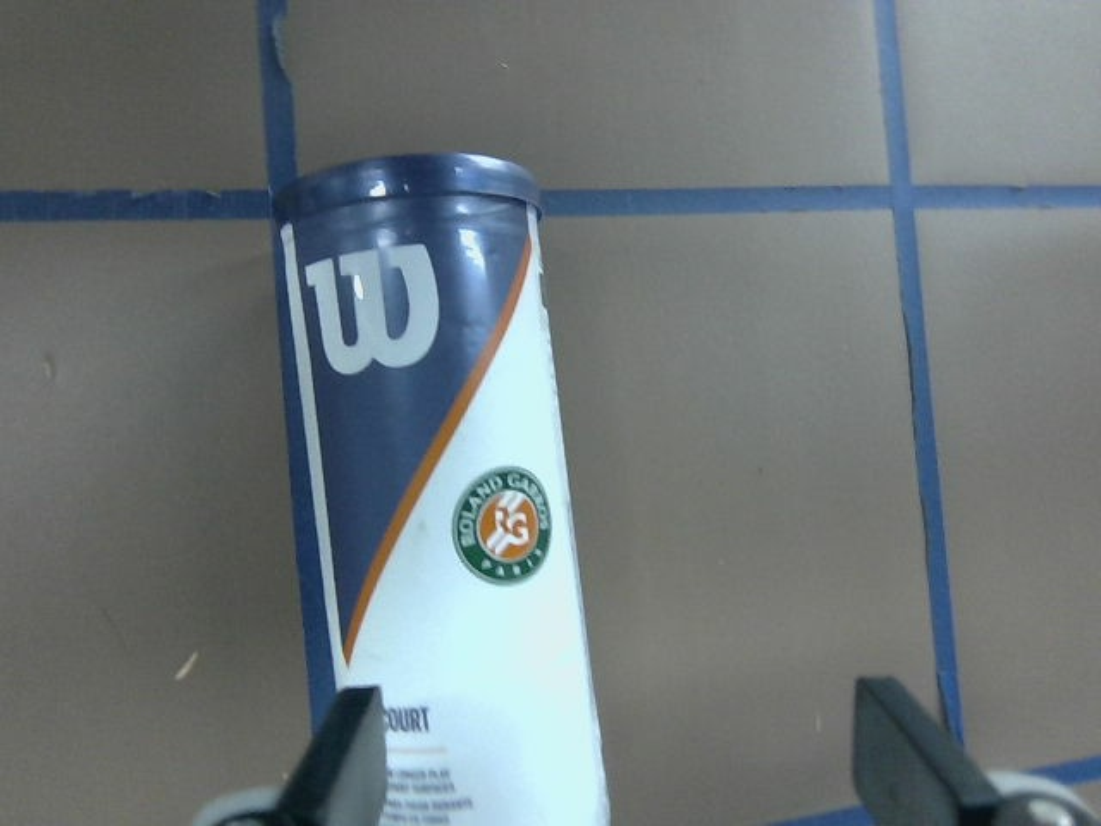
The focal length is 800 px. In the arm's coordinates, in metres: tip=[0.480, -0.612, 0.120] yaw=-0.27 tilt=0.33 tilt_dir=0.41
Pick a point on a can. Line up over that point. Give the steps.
Can: at (434, 529)
Spot straight below the gripper: (544, 648)
Error right in the picture ≈ -0.030 m
Error up in the picture ≈ 0.033 m
Picture right, in the arm's axes = (cos(yaw), sin(yaw)) = (cos(-0.27), sin(-0.27)) = (0.964, -0.267)
Picture up, in the arm's axes = (-sin(yaw), cos(yaw)) = (0.267, 0.964)
Move = error right × picture right + error up × picture up = -0.030 × (0.964, -0.267) + 0.033 × (0.267, 0.964) = (-0.020, 0.040) m
Target = tip + move = (0.480, -0.612) + (-0.020, 0.040) = (0.460, -0.572) m
Distance to move = √((-0.020)² + 0.040²) = 0.045 m
Lined up before the move (within 0.02 m)? 0.045 ≥ 0.02, so no
